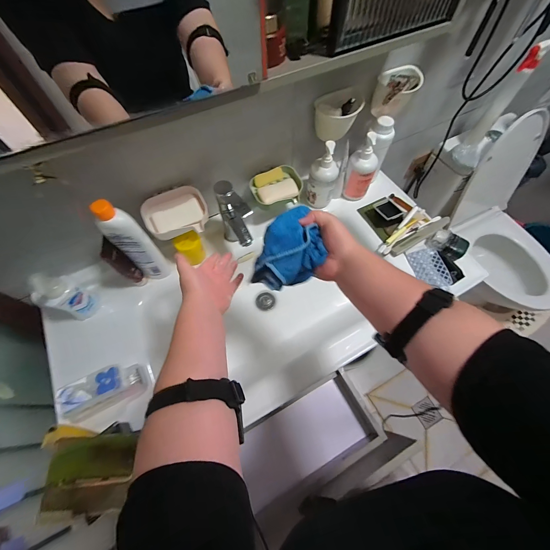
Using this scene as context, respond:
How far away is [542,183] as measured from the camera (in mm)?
1312

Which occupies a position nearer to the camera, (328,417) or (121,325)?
(121,325)

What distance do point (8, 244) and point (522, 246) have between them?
5.750ft

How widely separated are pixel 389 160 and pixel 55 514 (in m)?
1.34

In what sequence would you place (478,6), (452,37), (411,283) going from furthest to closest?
(452,37)
(478,6)
(411,283)

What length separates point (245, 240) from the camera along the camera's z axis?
581 mm

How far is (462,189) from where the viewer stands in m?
0.97

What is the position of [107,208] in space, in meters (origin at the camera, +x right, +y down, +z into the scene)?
(-0.293, -0.116, 0.452)

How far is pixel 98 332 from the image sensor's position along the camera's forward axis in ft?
2.01

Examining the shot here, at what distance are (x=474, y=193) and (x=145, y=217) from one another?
133.7 centimetres

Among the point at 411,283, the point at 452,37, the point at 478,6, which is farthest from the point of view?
the point at 452,37

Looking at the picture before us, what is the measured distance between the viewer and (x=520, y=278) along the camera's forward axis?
1.19 m

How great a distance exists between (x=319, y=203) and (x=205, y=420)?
0.62 m

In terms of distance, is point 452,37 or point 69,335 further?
point 452,37

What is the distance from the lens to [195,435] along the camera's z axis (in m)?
0.23

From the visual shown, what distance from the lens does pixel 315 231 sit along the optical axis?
36.9 cm

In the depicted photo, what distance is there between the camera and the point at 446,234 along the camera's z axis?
66.6 centimetres

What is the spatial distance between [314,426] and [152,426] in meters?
0.60

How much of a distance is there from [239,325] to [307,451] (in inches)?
15.07

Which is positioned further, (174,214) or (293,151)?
(293,151)

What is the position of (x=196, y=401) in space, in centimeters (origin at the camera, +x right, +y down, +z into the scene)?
(-7.6, 12.3, 25.0)

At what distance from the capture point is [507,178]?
1076mm

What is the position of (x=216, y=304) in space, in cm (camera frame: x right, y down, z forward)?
(-8.8, 4.4, 38.8)
